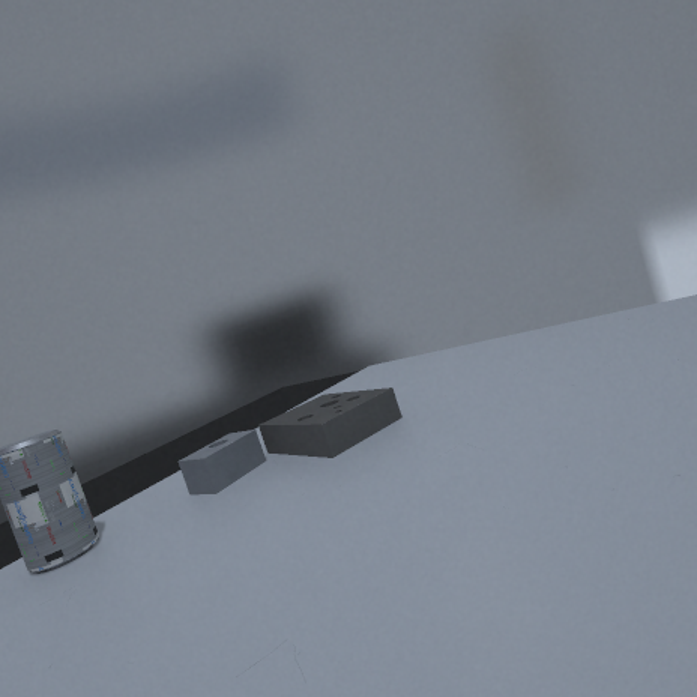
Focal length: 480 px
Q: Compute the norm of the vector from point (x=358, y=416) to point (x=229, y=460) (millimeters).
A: 153
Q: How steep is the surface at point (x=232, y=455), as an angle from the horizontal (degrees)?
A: 90
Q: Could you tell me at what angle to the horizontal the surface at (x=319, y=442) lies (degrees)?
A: 89
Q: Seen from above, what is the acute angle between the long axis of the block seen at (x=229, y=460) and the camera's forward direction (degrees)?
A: 34
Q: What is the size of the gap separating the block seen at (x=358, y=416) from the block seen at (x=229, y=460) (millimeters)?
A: 20
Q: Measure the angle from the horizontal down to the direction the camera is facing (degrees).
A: 5
